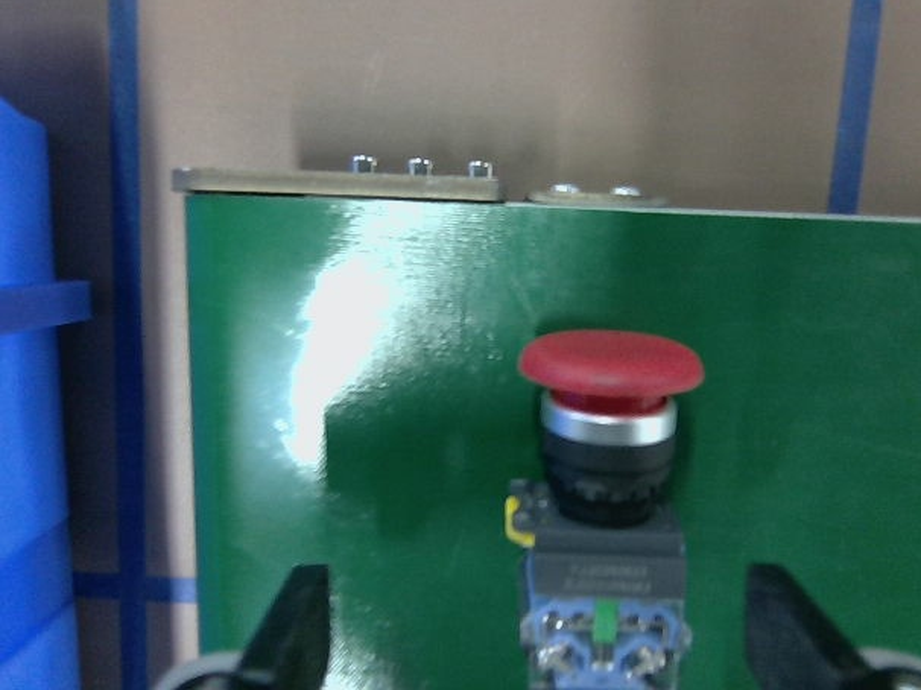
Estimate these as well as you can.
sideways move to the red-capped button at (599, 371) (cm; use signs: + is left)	-1.2
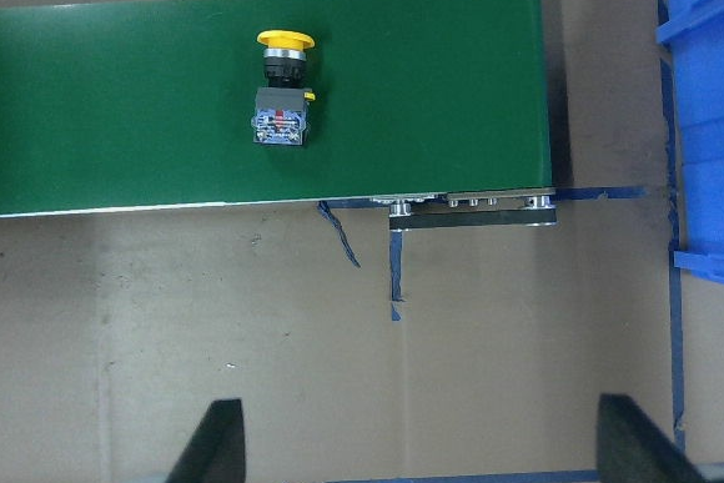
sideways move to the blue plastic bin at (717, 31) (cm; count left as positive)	-23.7
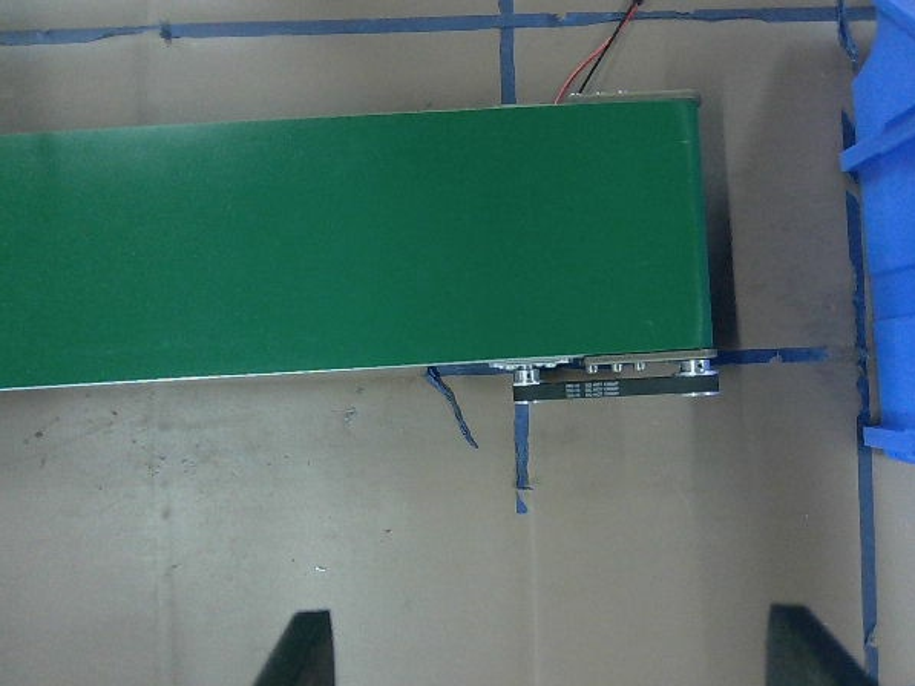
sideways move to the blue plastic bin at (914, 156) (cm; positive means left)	-23.8
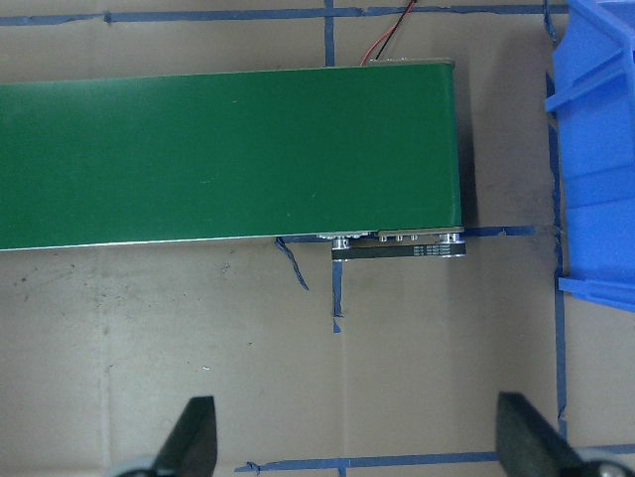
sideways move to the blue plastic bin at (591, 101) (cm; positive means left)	-23.8
